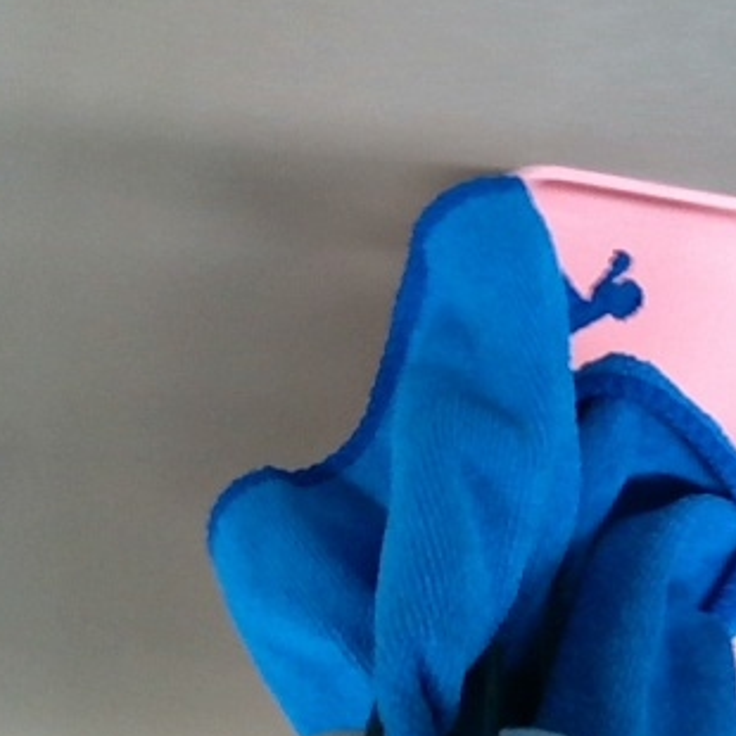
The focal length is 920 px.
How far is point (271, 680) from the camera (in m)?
0.16
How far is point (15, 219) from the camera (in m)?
0.39
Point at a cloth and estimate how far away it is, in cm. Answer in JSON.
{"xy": [516, 504], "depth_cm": 14.3}
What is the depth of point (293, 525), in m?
0.16
